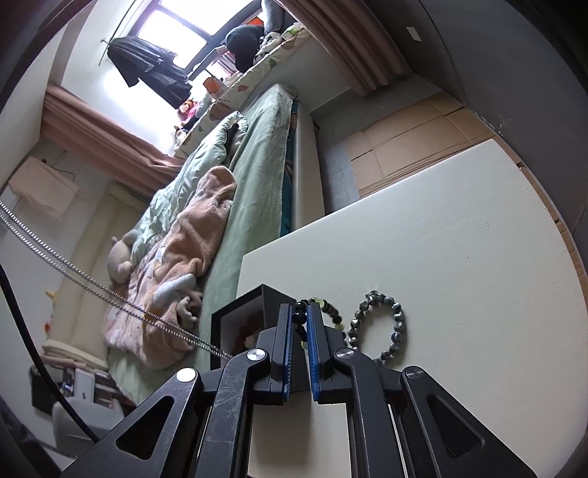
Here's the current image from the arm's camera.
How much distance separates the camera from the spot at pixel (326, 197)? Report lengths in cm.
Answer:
about 103.6 centimetres
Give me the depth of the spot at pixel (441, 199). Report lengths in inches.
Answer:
about 7.8 inches
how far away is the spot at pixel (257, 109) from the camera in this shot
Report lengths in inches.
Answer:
about 39.1 inches
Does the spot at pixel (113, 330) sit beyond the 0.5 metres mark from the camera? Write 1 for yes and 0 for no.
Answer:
1
